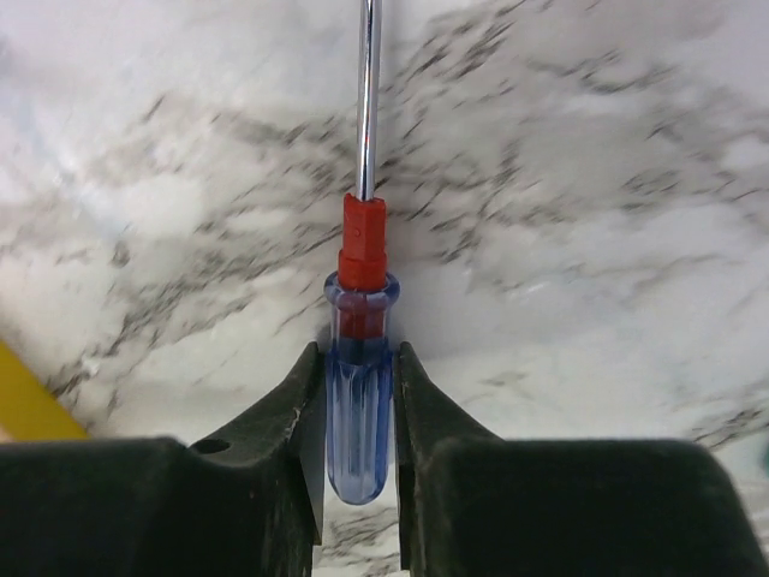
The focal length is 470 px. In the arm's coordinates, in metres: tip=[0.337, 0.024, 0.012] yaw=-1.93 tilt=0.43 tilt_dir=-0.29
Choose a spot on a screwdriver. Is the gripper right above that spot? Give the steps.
Screwdriver: pixel (362, 291)
Spot straight below the gripper: (369, 353)
Offset right in the image ≈ -0.001 m
Offset up in the image ≈ 0.028 m
Image right, in the arm's axes = (cos(yaw), sin(yaw)) = (cos(-1.93), sin(-1.93)) = (-0.352, -0.936)
Image up, in the arm's axes = (-sin(yaw), cos(yaw)) = (0.936, -0.352)
Move = offset right × image right + offset up × image up = -0.001 × (-0.352, -0.936) + 0.028 × (0.936, -0.352) = (0.027, -0.009) m
Target = tip + move = (0.337, 0.024) + (0.027, -0.009) = (0.364, 0.015) m
Length of the move = √(0.027² + (-0.009)²) = 0.028 m
Lined up (within 0.02 m)? 0.028 ≥ 0.02, so no
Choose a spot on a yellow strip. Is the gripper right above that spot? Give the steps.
Yellow strip: pixel (33, 415)
Spot straight below the gripper: (369, 353)
Offset right in the image ≈ -0.111 m
Offset up in the image ≈ -0.018 m
Image right, in the arm's axes = (cos(yaw), sin(yaw)) = (cos(-1.93), sin(-1.93)) = (-0.352, -0.936)
Image up, in the arm's axes = (-sin(yaw), cos(yaw)) = (0.936, -0.352)
Move = offset right × image right + offset up × image up = -0.111 × (-0.352, -0.936) + (-0.018) × (0.936, -0.352) = (0.022, 0.110) m
Target = tip + move = (0.337, 0.024) + (0.022, 0.110) = (0.359, 0.134) m
Length of the move = √(0.022² + 0.110²) = 0.112 m
Lined up (within 0.02 m)? 0.112 ≥ 0.02, so no
